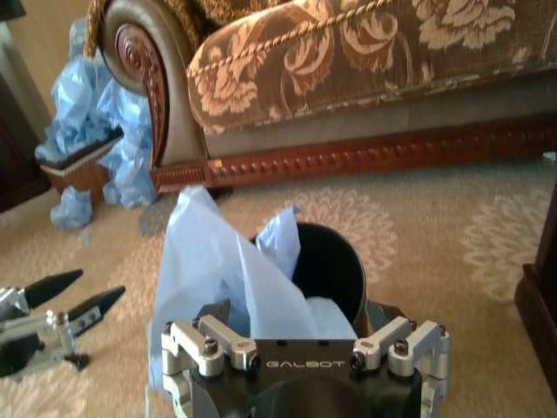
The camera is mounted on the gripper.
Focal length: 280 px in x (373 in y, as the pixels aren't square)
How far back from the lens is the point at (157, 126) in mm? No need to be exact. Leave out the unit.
1017
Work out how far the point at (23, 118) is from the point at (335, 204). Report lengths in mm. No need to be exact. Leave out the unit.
2049
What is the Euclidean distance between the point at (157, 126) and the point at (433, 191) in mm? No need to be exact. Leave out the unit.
955
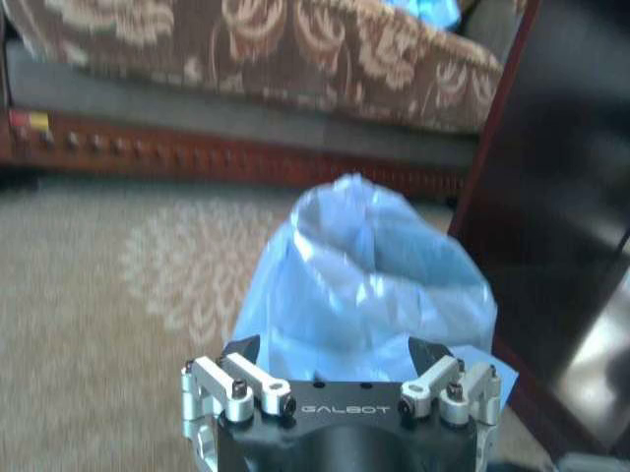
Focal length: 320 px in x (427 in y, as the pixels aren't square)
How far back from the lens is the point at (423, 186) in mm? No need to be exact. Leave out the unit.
1168
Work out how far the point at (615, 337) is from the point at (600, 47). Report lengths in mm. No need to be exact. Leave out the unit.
365
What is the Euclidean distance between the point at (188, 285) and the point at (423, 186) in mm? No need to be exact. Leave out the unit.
861
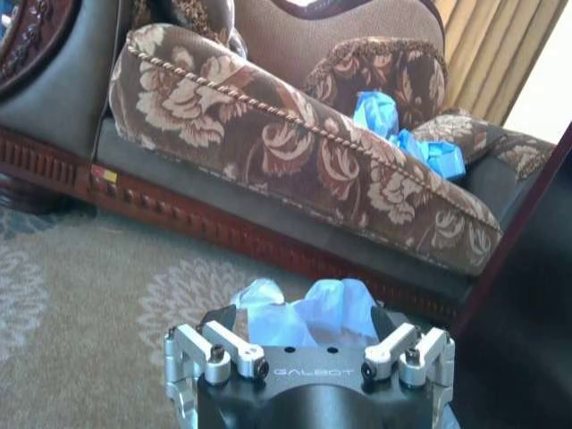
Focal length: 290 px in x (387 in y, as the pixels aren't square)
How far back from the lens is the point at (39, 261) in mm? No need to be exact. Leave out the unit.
644
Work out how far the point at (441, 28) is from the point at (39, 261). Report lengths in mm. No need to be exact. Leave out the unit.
2115
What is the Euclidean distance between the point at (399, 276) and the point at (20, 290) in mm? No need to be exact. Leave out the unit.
1086
